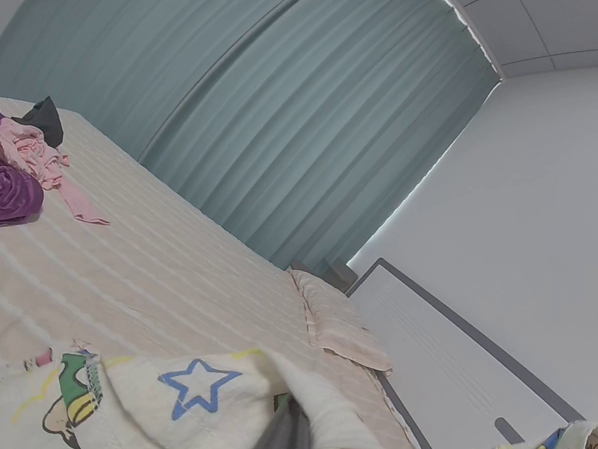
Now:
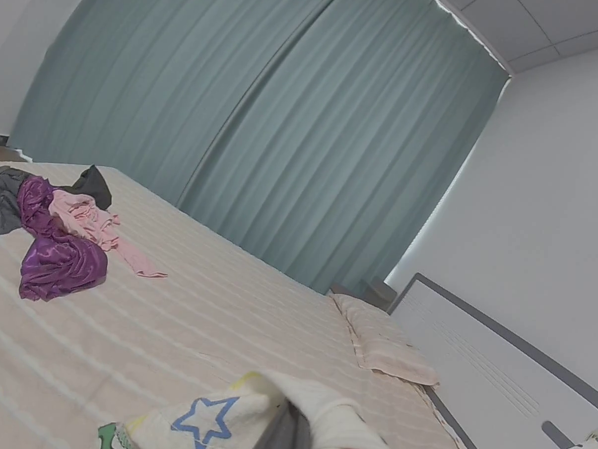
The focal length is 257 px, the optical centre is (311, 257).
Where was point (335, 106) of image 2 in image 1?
[319, 78]
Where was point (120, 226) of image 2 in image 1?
[68, 168]
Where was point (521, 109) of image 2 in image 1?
[506, 112]
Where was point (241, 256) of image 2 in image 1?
[199, 218]
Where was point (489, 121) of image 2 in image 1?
[472, 120]
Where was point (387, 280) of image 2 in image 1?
[349, 263]
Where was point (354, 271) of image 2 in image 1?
[316, 250]
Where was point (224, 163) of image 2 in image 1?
[194, 120]
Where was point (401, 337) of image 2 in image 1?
[357, 320]
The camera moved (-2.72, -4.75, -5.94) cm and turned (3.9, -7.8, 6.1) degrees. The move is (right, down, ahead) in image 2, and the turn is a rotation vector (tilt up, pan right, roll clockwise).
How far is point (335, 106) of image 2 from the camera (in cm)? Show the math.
In image 1: (319, 78)
Lens distortion: too large to triangulate
Depth by eye ≈ 156.9 cm
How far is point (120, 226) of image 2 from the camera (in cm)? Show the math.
In image 1: (68, 168)
Lens distortion: too large to triangulate
Depth by eye ≈ 74.7 cm
